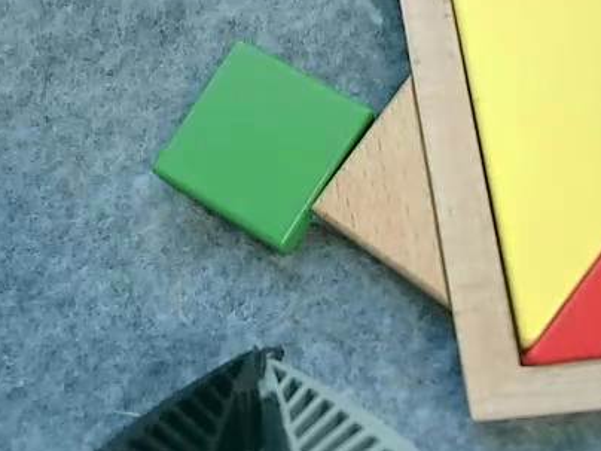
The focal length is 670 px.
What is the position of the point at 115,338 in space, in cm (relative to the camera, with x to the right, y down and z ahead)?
(-4.2, 2.6, 15.0)

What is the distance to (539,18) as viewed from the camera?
0.13m

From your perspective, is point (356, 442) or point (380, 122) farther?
point (380, 122)

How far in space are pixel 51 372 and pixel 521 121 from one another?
115 millimetres

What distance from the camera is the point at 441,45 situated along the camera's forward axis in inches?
5.43

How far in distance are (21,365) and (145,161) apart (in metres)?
0.06

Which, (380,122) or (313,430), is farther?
(380,122)

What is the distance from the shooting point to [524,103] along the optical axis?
0.429 ft

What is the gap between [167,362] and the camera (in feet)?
0.48

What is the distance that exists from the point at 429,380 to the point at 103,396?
72 mm

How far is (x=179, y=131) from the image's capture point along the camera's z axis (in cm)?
14.6

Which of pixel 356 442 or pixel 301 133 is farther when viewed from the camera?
pixel 301 133

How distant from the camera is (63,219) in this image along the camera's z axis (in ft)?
0.53

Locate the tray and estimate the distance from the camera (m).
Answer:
[424,0], 0.141 m

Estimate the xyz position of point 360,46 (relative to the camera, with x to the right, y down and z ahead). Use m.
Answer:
(0.013, -0.040, 0.154)

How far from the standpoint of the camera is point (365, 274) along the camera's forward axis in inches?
5.55

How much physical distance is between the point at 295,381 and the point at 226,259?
41 mm

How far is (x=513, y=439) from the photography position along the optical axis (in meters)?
0.13
